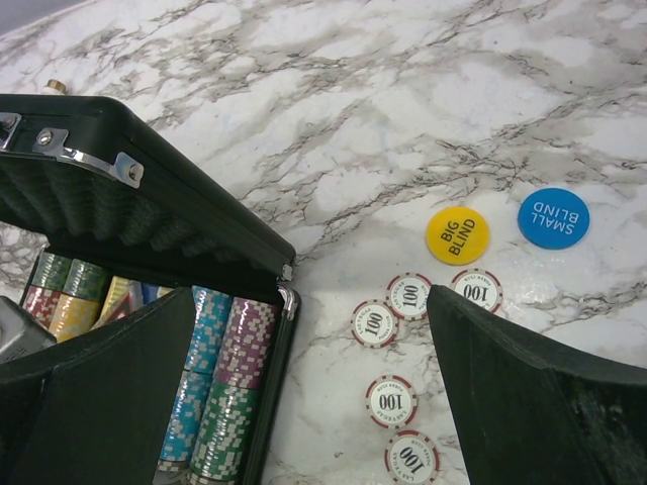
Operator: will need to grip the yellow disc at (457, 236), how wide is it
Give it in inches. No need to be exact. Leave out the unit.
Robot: 2
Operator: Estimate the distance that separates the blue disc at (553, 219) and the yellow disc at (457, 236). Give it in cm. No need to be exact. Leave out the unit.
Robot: 7
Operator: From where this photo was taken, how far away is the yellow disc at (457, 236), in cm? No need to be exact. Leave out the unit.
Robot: 33
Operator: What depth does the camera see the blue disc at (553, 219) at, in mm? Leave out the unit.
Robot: 309
